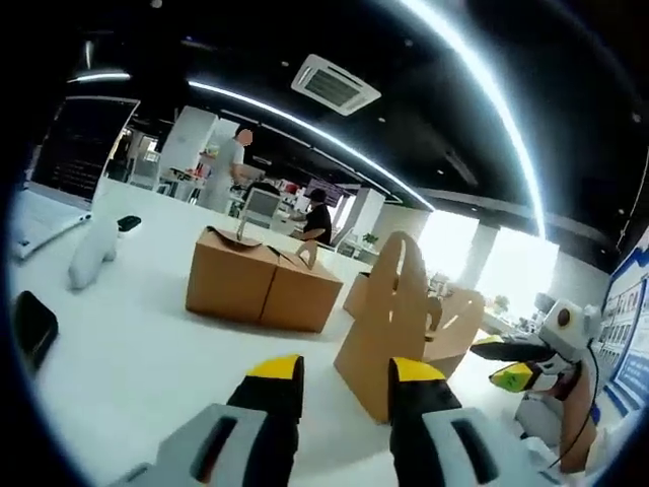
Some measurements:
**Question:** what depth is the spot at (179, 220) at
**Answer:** 0.51 meters.

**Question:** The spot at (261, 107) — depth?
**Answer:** 2.83 meters.

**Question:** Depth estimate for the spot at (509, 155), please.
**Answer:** 1.86 meters.

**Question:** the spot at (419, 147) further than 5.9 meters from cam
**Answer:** No.

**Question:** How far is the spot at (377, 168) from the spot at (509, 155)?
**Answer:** 2.70 meters.

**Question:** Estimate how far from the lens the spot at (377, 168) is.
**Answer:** 4.10 meters.

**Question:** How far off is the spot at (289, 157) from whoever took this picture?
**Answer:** 5.36 meters.

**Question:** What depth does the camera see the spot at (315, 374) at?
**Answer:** 0.21 meters.

